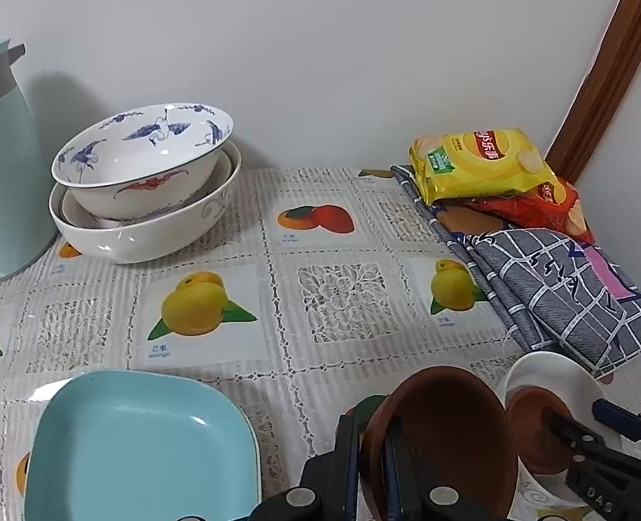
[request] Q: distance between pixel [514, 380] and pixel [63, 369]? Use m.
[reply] Straight line: 0.344m.
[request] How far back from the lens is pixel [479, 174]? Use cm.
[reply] Approximately 40.3cm.
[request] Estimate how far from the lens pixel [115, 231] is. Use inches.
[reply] It's 9.7in away.
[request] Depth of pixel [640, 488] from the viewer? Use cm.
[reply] Its depth is about 9.5cm.
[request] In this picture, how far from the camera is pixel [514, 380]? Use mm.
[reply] Estimated at 218mm.
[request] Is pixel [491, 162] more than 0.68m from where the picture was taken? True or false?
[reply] false
